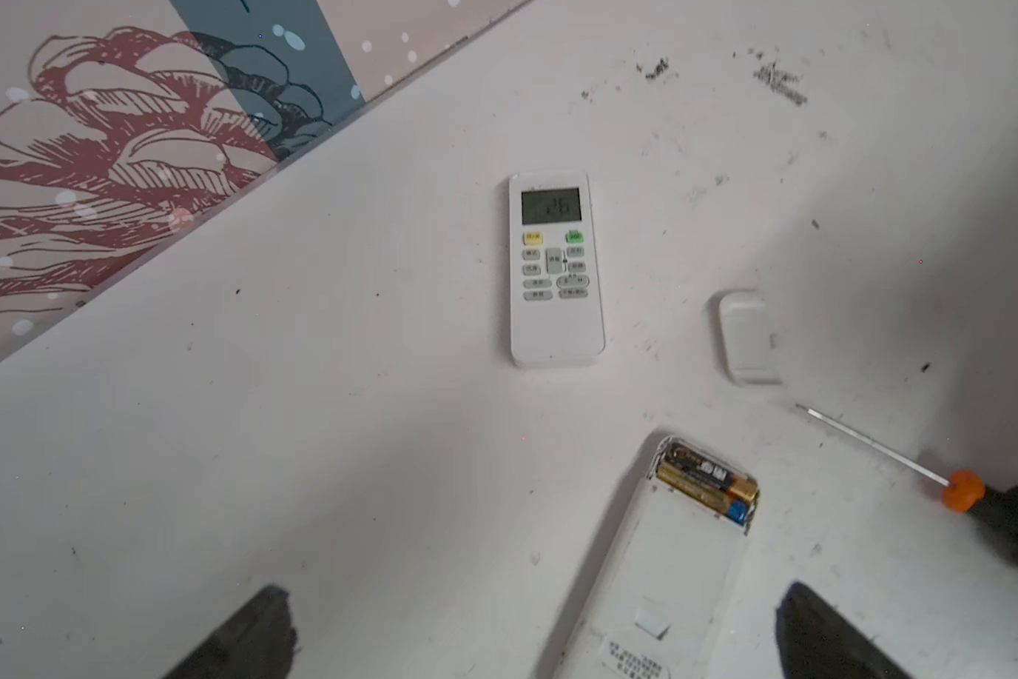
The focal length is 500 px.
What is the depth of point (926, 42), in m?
0.39
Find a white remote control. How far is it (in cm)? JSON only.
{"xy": [558, 333], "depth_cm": 28.3}
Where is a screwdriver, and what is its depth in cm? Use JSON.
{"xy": [968, 496], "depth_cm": 23.0}
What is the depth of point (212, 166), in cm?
38.3
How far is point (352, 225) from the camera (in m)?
0.35
